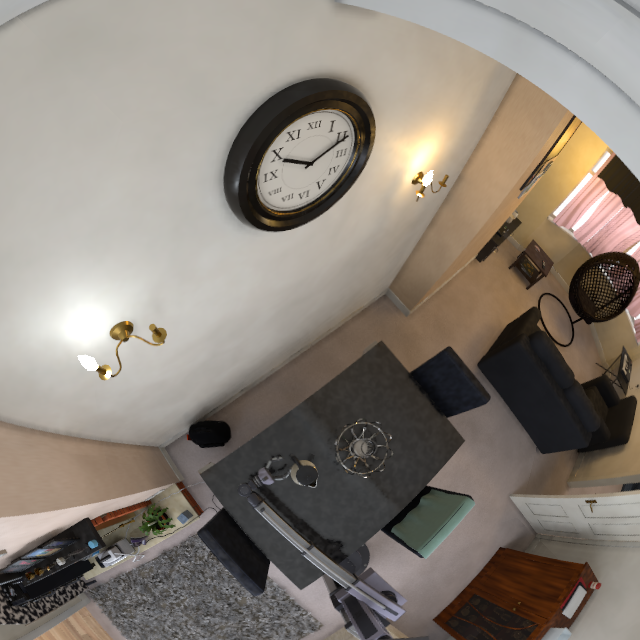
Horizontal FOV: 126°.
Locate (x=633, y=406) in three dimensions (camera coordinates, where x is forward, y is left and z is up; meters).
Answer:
(2.071, -4.054, -1.119)

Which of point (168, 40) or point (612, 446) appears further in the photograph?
point (612, 446)

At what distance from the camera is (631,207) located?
211.7 cm

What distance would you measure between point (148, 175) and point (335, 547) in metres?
1.958

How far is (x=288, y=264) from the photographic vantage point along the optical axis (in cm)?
123.7

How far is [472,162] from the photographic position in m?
1.555

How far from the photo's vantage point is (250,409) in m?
2.441

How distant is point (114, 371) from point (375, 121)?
1294 mm

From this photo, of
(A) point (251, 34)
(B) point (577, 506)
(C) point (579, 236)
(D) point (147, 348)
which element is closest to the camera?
(A) point (251, 34)

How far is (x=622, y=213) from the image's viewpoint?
233.4cm

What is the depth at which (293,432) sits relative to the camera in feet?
5.498

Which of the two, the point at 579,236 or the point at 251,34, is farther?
the point at 579,236

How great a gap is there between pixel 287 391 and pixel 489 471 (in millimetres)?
2305

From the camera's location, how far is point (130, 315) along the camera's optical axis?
0.777m

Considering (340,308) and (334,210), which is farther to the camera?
(340,308)

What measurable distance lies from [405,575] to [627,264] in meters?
4.252

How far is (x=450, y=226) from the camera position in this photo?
6.616ft

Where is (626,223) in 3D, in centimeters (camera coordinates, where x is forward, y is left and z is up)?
(233.6, -437.8, 137.8)

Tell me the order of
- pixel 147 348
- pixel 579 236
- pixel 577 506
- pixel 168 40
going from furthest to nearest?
1. pixel 579 236
2. pixel 577 506
3. pixel 147 348
4. pixel 168 40

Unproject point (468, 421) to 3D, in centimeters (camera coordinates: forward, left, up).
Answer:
(266.5, -155.6, -106.4)

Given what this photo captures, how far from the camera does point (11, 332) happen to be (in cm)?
44.0

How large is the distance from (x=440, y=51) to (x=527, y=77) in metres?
0.670

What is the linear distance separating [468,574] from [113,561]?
3295 mm
